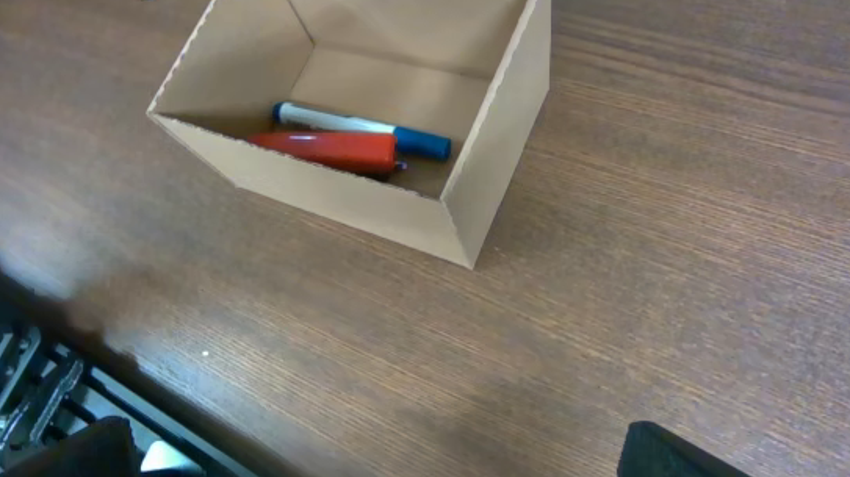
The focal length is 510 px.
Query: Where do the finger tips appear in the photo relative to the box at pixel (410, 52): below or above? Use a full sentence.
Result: In the photo, the finger tips are below the box at pixel (410, 52).
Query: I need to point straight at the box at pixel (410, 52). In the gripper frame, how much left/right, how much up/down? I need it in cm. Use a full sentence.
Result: In the gripper's own frame, pointing the fingers straight at the box at pixel (410, 52) calls for a shift of 2.0cm to the right and 5.4cm up.
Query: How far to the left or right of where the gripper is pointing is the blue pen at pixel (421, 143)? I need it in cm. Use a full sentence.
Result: Taken left-right from the claw, the blue pen at pixel (421, 143) is located 2.5cm to the right.
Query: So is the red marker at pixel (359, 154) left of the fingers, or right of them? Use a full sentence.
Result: From the hand's current position, the red marker at pixel (359, 154) is to the left.
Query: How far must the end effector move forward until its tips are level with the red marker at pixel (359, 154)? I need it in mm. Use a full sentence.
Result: Moving straight along its axis, the tool tip reaches the level of the red marker at pixel (359, 154) after 252mm.
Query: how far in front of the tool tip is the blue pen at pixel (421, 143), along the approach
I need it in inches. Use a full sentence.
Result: Moving straight along its axis, the tool tip reaches the level of the blue pen at pixel (421, 143) after 10.4in.
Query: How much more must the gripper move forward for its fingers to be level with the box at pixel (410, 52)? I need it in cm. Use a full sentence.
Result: Measured along the approach axis, the fingertips are short of the box at pixel (410, 52) by 31.9cm.
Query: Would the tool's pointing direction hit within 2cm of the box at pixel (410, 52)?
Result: nope
